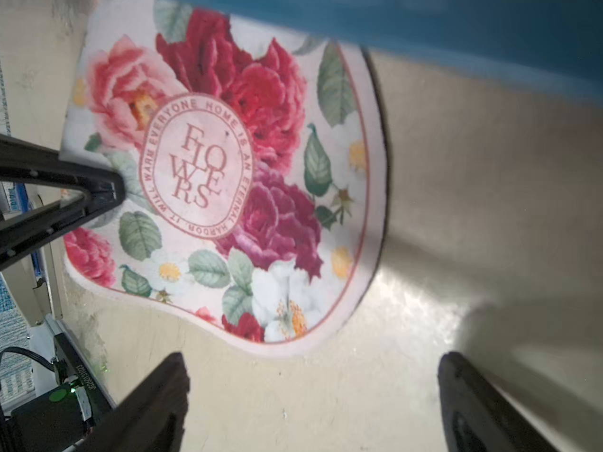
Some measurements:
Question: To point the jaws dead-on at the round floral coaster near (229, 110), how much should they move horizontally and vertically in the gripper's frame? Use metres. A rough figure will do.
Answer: Move the gripper 0.04 metres to the left and 0.06 metres up.

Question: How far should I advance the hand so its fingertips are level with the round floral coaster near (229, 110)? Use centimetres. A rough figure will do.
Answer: That'd be 7 centimetres.

